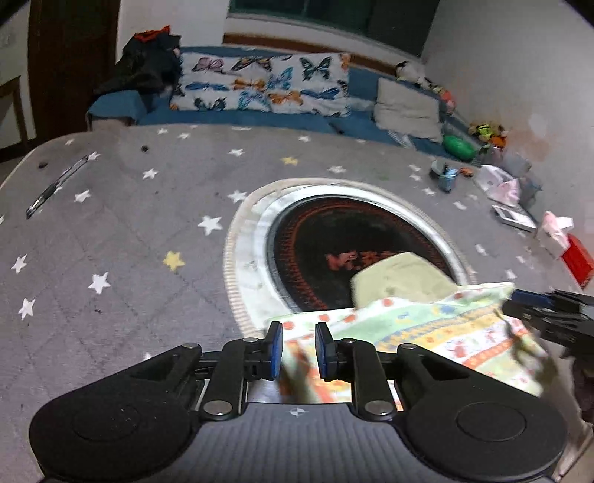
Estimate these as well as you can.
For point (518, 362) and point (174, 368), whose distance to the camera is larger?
Point (518, 362)
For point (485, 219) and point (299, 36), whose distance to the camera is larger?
Point (299, 36)
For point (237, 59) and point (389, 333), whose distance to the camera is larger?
Point (237, 59)
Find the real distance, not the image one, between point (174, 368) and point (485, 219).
About 56.2 centimeters
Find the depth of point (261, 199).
About 32.7 centimeters
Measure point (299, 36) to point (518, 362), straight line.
About 262.1 centimeters
